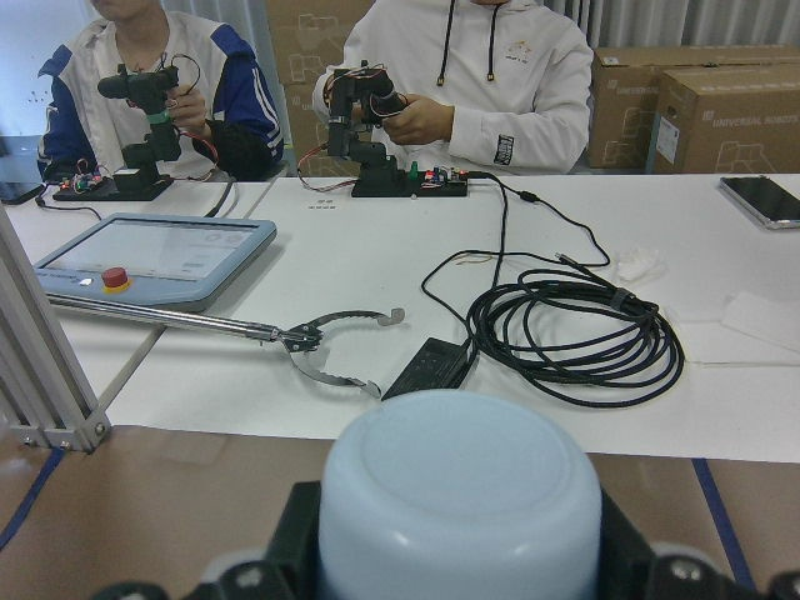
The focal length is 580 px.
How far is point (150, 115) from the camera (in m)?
0.985
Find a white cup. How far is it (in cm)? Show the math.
Location: (459, 496)
Edge pixels: (323, 495), (600, 495)
Size in the image = 600 - 323 = 277 px
Actual size: about 5.6 cm
Distance from the camera = focal length * actual size / size in the image = 580 * 5.6 / 277 = 11.7 cm
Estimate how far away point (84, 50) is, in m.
1.290
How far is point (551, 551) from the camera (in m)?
0.102
